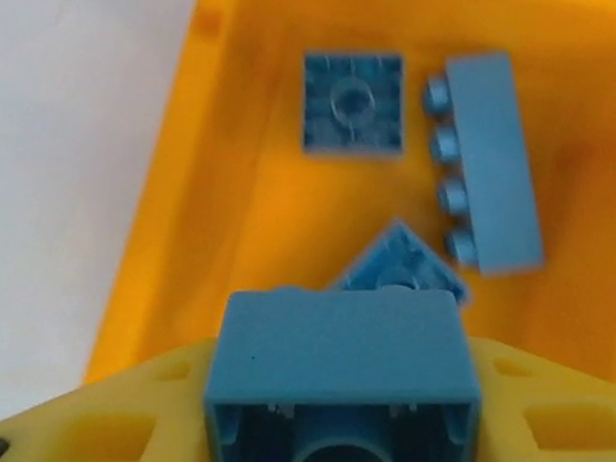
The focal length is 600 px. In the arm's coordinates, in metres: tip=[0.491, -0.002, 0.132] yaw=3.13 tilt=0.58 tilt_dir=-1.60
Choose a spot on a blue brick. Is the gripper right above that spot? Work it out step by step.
Blue brick: at (342, 356)
Going straight down, the gripper lands at: (344, 371)
Gap right in the picture: about -0.001 m
Gap up in the picture: about 0.008 m
Picture right, in the arm's axes = (cos(yaw), sin(yaw)) = (cos(3.13), sin(3.13)) = (-1.000, 0.012)
Picture up, in the arm's axes = (-sin(yaw), cos(yaw)) = (-0.012, -1.000)
Move = gap right * picture right + gap up * picture up = -0.001 * (-1.000, 0.012) + 0.008 * (-0.012, -1.000) = (0.001, -0.008) m
Target = tip + move = (0.491, -0.002) + (0.001, -0.008) = (0.492, -0.010) m
Distance to move = sqrt(0.001^2 + (-0.008)^2) = 0.008 m
Lined up (within 0.02 m)? 0.008 < 0.02, so yes
